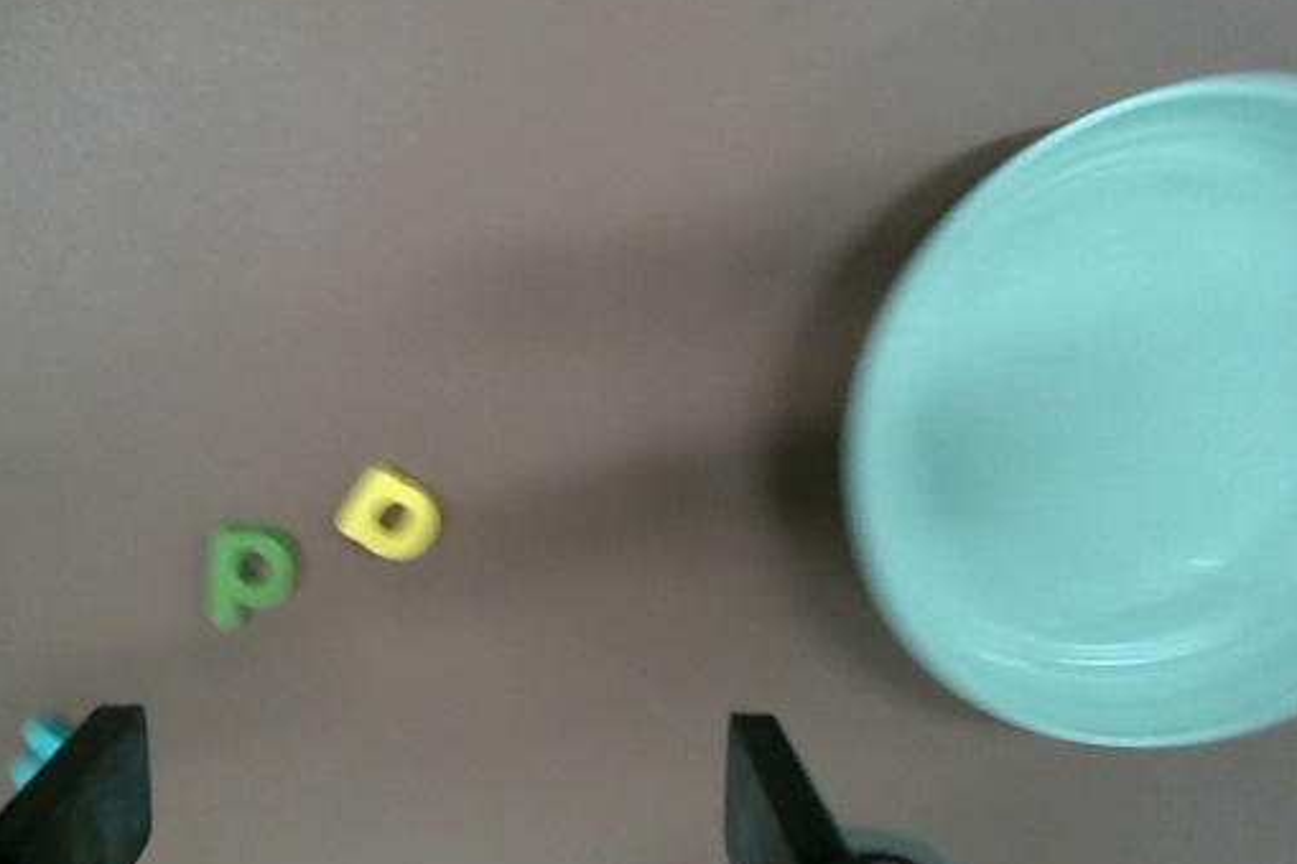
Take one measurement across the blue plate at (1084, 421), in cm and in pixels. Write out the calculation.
Real size ≈ 18.7 cm
Edges: (1081, 121), (1081, 740)
Apparent size = 740 − 121 = 619 px
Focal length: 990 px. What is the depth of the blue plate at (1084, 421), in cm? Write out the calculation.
Depth = focal length × real size ÷ apparent size = 990 × 18.7 ÷ 619 = 29.9 cm
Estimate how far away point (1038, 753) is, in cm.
32.9
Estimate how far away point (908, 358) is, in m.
0.283
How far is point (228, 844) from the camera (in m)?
0.328
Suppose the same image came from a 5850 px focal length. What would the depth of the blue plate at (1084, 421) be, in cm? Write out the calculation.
Depth = focal length × real size ÷ apparent size = 5850 × 18.7 ÷ 619 = 176.7 cm
